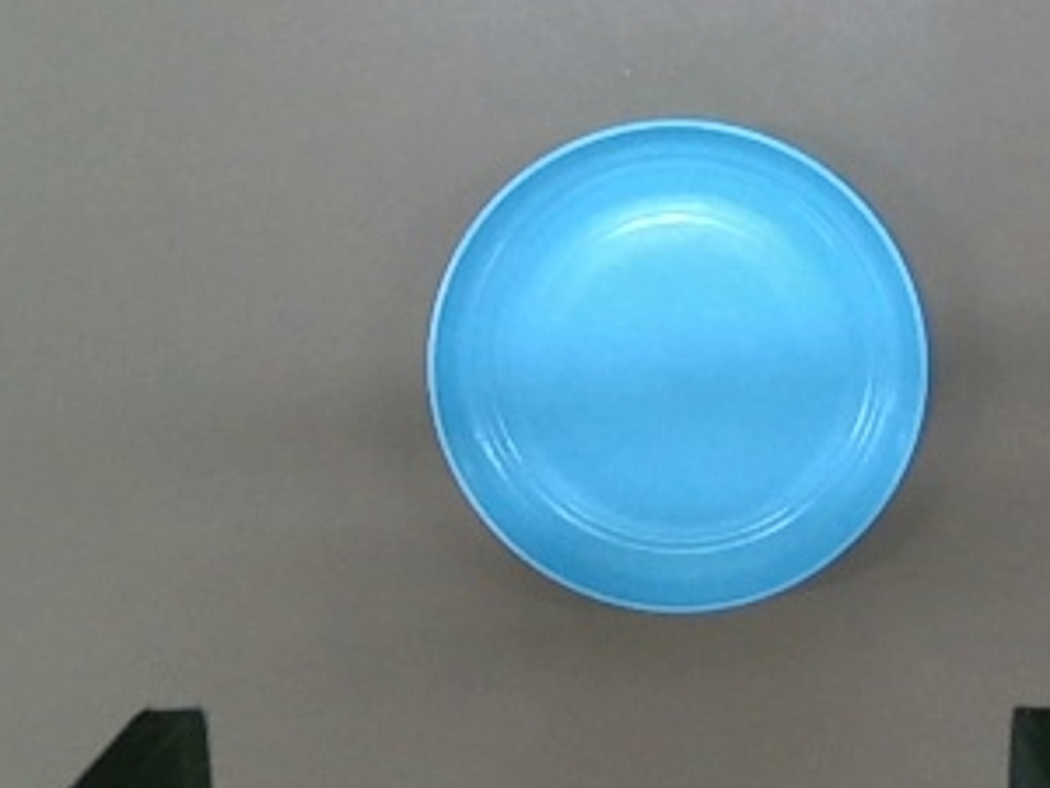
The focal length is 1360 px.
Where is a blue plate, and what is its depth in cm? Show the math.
Location: (677, 358)
Opposite edges: (428, 365), (925, 365)
Apparent size = 925 − 428 = 497 px
Real size ≈ 19.8 cm
Depth = focal length × real size ÷ apparent size = 1360 × 19.8 ÷ 497 = 54.2 cm
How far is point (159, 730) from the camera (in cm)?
14.0
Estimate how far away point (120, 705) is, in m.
0.576
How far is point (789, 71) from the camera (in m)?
0.551
